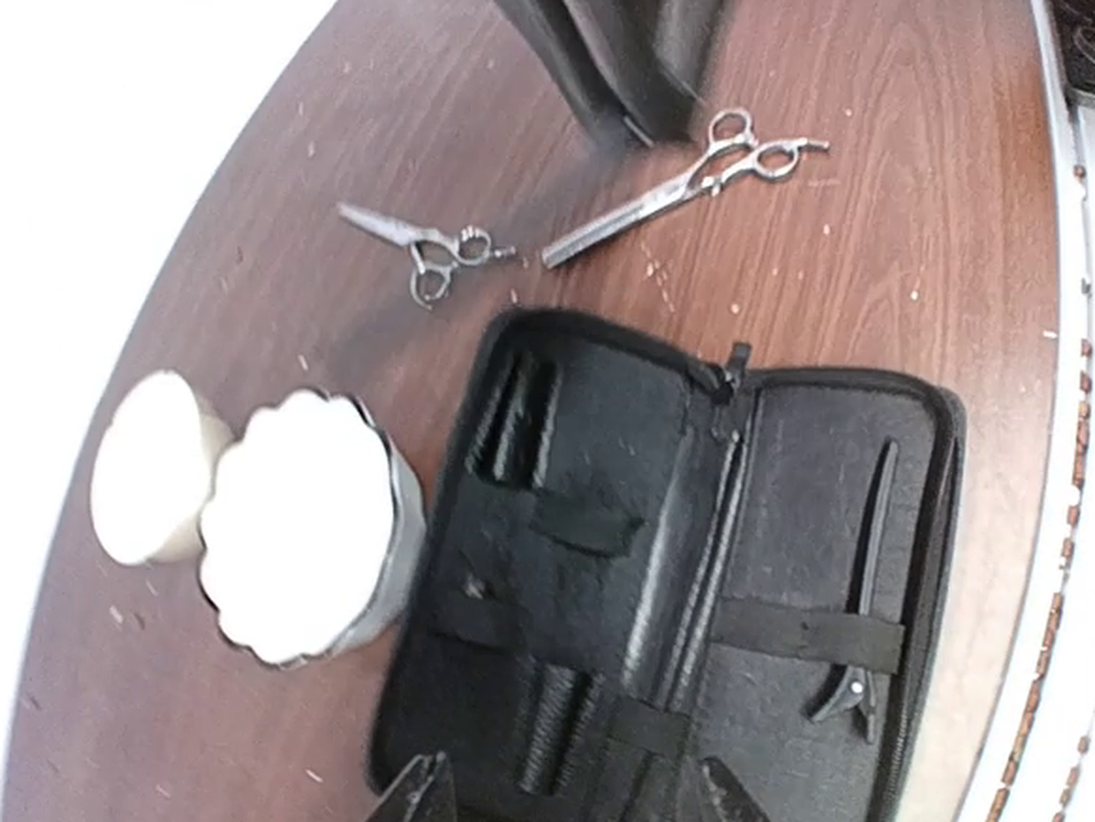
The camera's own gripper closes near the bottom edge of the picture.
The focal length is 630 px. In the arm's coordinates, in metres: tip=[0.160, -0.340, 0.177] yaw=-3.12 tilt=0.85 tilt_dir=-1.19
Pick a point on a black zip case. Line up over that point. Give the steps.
Black zip case: pixel (683, 563)
Where the gripper would land: (715, 727)
Offset right in the picture: about -0.011 m
Offset up in the picture: about 0.067 m
Picture right, in the arm's axes = (cos(yaw), sin(yaw)) = (cos(-3.12), sin(-3.12)) = (-1.000, -0.022)
Picture up, in the arm's axes = (-sin(yaw), cos(yaw)) = (0.022, -1.000)
Move = offset right * picture right + offset up * picture up = -0.011 * (-1.000, -0.022) + 0.067 * (0.022, -1.000) = (0.012, -0.067) m
New position = tip + move = (0.160, -0.340) + (0.012, -0.067) = (0.172, -0.407) m
Length of the move = sqrt(0.012^2 + (-0.067)^2) = 0.068 m
Lined up already (within 0.02 m)? 0.068 >= 0.02, so no
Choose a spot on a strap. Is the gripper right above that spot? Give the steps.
Strap: pixel (783, 631)
Where the gripper would land: (715, 727)
Offset right in the picture: about 0.029 m
Offset up in the picture: about 0.036 m
Picture right, in the arm's axes = (cos(yaw), sin(yaw)) = (cos(-3.12), sin(-3.12)) = (-1.000, -0.022)
Picture up, in the arm's axes = (-sin(yaw), cos(yaw)) = (0.022, -1.000)
Move = offset right * picture right + offset up * picture up = 0.029 * (-1.000, -0.022) + 0.036 * (0.022, -1.000) = (-0.028, -0.037) m
New position = tip + move = (0.160, -0.340) + (-0.028, -0.037) = (0.132, -0.377) m
Length of the move = sqrt((-0.028)^2 + (-0.037)^2) = 0.046 m
Lined up (within 0.02 m)? 0.046 >= 0.02, so no
